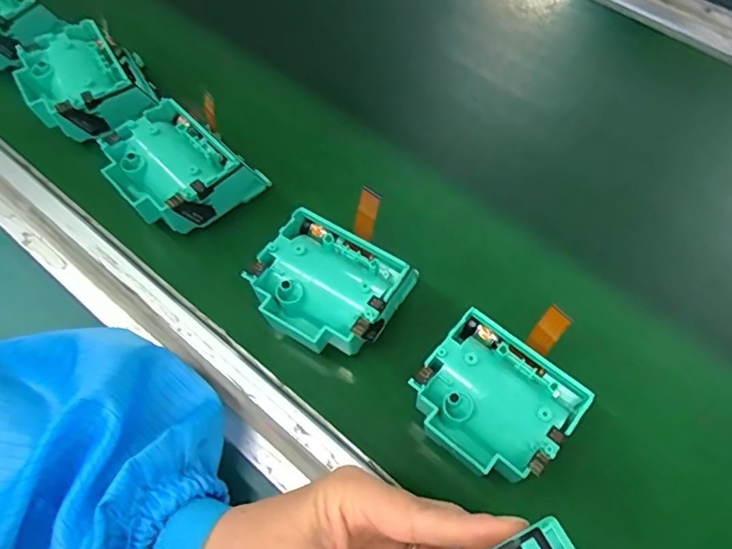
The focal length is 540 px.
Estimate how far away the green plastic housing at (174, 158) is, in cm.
34.3
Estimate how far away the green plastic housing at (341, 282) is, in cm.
29.8
